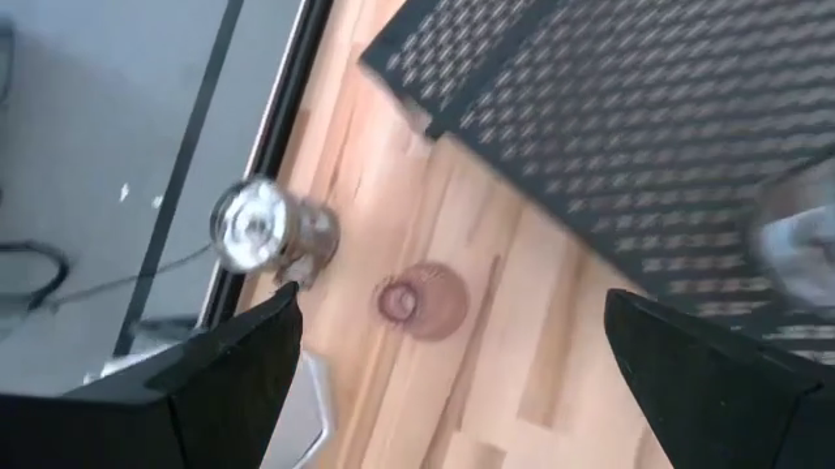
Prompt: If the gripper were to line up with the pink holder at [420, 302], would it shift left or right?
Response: Looks like left.

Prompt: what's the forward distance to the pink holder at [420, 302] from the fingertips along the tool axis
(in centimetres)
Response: Looks like 17.1cm.

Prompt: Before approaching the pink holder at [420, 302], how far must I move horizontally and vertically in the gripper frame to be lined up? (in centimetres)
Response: Move the gripper 1.1cm to the left and 9.0cm down.

